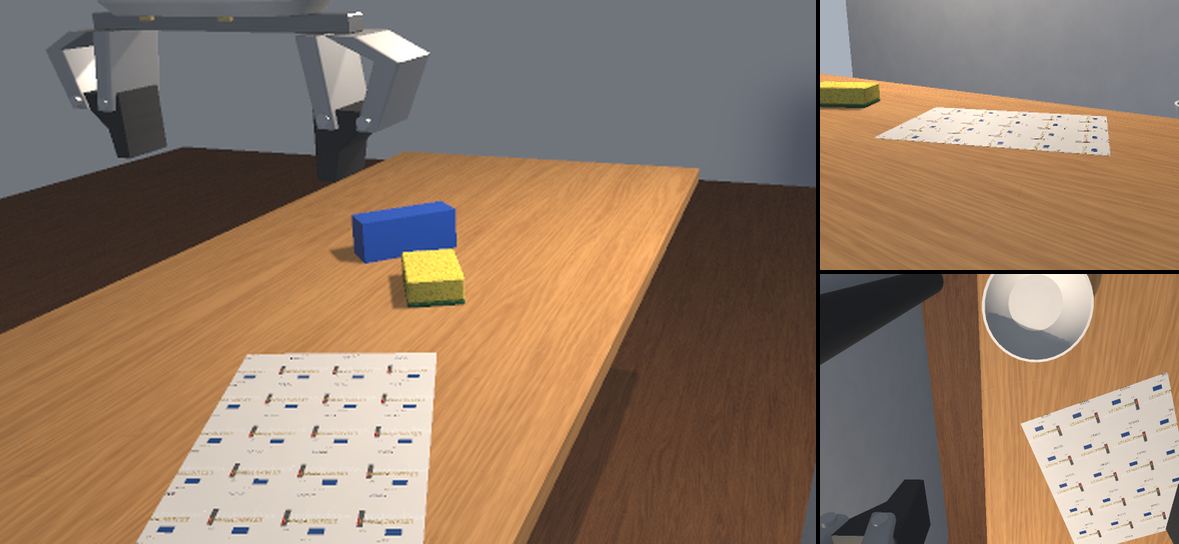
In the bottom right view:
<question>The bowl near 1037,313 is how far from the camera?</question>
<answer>37.7 centimeters.</answer>
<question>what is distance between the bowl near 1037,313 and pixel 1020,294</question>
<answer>3.0 centimeters.</answer>
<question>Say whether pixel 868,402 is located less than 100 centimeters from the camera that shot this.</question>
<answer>Yes.</answer>
